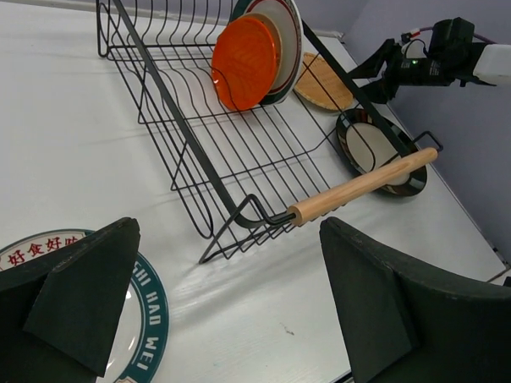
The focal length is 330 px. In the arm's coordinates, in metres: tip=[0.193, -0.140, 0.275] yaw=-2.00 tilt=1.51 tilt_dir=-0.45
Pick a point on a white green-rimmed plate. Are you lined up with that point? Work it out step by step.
White green-rimmed plate: pixel (137, 351)
Going straight down, the gripper lands at: (149, 333)
Gap right in the image ≈ -0.010 m
Gap up in the image ≈ -0.018 m
Image right, in the arm's axes = (cos(yaw), sin(yaw)) = (cos(-2.00), sin(-2.00)) = (-0.416, -0.909)
Image up, in the arm's axes = (-sin(yaw), cos(yaw)) = (0.909, -0.416)
Move = gap right * image right + gap up * image up = -0.010 * (-0.416, -0.909) + (-0.018) * (0.909, -0.416) = (-0.012, 0.017) m
New position = tip + move = (0.193, -0.140) + (-0.012, 0.017) = (0.181, -0.123) m
Length of the move = sqrt((-0.012)^2 + 0.017^2) = 0.021 m
Lined up (within 0.02 m)? 0.021 >= 0.02, so no
